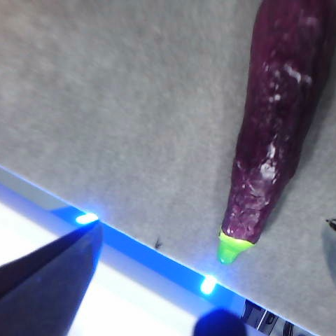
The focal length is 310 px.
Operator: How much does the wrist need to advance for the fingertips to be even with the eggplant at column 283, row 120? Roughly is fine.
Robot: 4 centimeters
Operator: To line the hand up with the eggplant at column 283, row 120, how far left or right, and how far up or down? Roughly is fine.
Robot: right: 3 centimeters, up: 4 centimeters
